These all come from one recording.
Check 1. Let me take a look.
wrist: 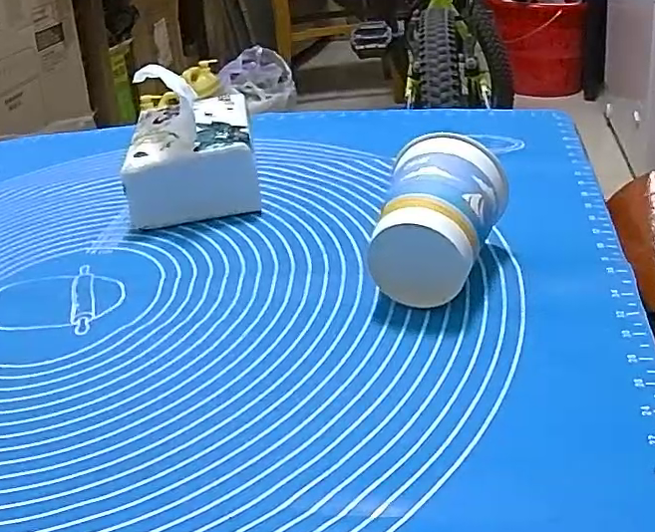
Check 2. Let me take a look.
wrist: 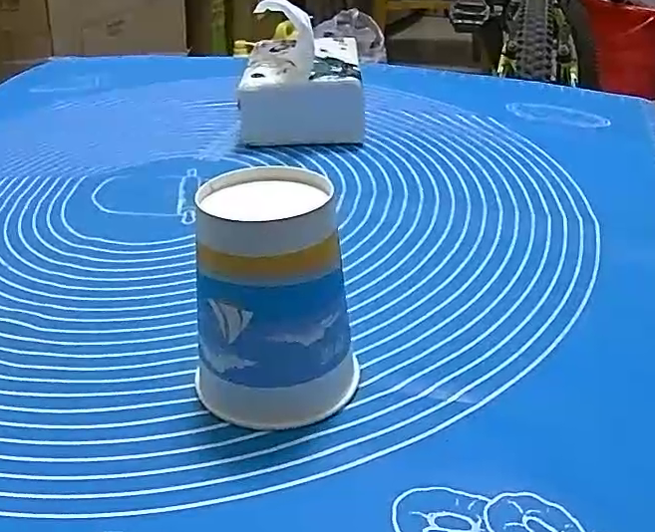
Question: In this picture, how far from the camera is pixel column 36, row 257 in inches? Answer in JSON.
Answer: {"result_in": 16.1}

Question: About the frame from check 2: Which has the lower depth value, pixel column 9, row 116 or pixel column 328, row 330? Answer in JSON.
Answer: {"result": "pixel column 328, row 330"}

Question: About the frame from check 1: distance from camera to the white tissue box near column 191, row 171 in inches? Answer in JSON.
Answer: {"result_in": 18.9}

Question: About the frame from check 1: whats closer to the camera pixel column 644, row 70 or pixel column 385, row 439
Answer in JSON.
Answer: {"result": "pixel column 385, row 439"}

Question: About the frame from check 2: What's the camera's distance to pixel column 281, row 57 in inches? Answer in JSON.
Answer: {"result_in": 21.5}

